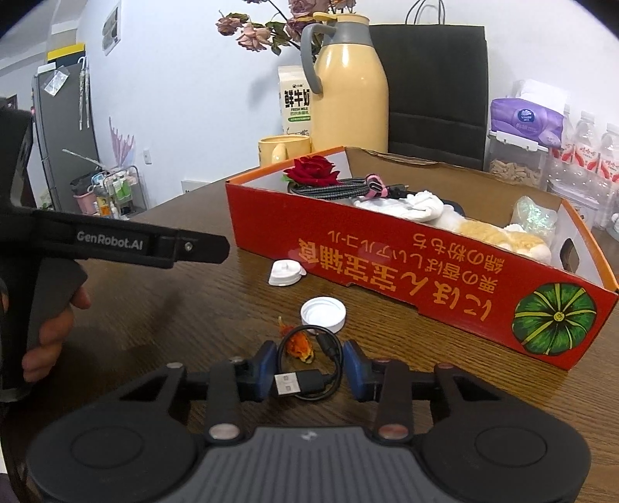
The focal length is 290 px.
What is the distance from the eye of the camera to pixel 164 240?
0.438ft

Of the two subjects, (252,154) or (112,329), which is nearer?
(112,329)

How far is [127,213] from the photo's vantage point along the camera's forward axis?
1.580m

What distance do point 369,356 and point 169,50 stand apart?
142.0cm

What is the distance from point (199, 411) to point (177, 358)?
54 mm

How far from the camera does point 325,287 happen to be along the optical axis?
0.757 feet

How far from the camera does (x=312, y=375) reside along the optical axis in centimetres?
12.9

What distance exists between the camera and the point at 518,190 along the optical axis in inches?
10.86

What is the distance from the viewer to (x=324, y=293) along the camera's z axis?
224 mm

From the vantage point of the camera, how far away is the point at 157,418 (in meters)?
0.055

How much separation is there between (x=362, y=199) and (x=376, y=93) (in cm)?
26.5

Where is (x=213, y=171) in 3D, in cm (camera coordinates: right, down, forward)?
(-39.1, -43.4, 106.4)

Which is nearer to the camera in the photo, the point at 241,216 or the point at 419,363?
the point at 419,363

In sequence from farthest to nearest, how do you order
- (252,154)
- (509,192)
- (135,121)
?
(135,121) → (252,154) → (509,192)

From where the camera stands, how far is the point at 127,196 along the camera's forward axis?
56.36 inches

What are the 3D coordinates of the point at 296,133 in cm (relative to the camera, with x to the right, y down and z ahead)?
(-3.0, -31.2, 56.2)

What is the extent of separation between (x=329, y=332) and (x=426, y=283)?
0.240 ft

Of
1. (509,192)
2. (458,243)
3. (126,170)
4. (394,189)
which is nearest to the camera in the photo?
(458,243)

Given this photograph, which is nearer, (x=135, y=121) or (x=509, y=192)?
(x=509, y=192)

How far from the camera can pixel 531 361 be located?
0.491 ft

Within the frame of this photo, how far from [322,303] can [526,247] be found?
0.552 ft

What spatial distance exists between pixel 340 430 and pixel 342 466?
0.011 m

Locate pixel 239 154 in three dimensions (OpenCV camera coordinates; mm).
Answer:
(-251, -442, 933)
